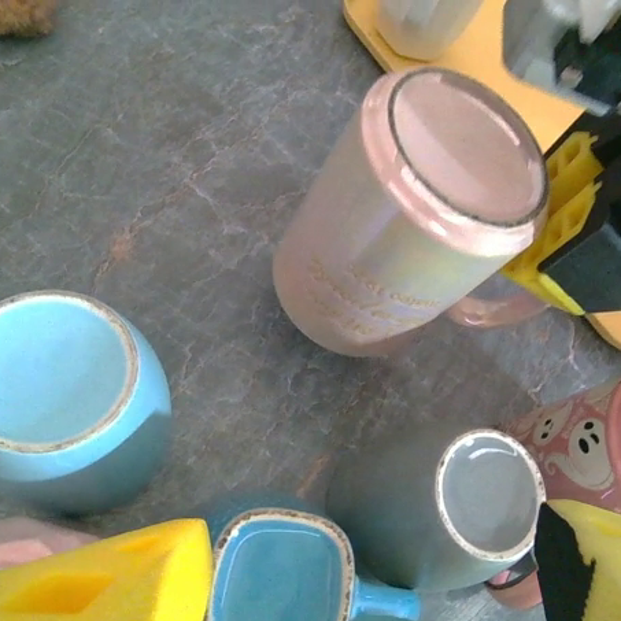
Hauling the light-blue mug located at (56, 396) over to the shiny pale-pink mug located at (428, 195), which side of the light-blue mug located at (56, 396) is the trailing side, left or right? left
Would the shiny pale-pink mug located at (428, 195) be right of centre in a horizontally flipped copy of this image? no
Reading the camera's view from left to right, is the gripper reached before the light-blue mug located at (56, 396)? no
